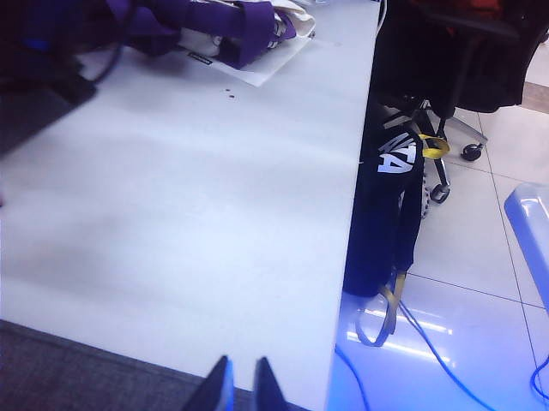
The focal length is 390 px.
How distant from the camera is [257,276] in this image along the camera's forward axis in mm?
281

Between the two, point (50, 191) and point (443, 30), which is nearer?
point (50, 191)

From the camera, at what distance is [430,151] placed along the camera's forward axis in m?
0.92

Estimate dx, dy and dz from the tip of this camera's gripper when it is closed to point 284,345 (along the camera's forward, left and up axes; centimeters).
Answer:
(15.8, -1.1, -5.2)

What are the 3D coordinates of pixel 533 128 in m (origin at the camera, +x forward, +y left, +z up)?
(1.950, -1.257, 0.393)

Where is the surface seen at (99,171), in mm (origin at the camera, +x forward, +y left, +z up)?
(320, 149, 29)

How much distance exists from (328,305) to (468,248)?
1.26 meters

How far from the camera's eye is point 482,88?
3.806 ft

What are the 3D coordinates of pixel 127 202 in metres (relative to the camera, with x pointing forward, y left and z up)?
(0.305, 0.121, 0.003)

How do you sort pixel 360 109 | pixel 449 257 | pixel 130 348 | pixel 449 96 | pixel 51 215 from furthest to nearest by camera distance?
pixel 449 257 > pixel 449 96 > pixel 360 109 > pixel 51 215 > pixel 130 348

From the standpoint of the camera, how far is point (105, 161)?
0.33m

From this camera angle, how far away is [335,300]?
280 mm

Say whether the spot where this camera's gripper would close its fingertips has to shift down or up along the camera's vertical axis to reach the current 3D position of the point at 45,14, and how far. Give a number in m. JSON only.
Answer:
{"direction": "up", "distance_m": 0.128}

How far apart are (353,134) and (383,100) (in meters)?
0.98

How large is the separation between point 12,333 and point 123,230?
0.10 m

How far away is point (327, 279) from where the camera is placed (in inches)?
11.39

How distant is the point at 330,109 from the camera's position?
1.413 feet

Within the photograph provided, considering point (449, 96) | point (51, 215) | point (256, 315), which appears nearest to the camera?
point (256, 315)

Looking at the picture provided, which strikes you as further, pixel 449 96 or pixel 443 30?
pixel 449 96

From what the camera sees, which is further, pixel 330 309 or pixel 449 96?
pixel 449 96

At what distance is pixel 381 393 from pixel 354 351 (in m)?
0.12

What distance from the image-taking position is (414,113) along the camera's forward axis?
1.42 metres

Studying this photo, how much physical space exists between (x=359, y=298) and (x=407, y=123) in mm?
680

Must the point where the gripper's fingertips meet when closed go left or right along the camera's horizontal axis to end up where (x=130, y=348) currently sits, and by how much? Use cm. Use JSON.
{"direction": "left", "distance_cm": 8.2}

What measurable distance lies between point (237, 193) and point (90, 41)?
9.84 inches

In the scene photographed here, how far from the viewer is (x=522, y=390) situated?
106.6cm

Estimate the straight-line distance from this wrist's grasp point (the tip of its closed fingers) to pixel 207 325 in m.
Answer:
0.17
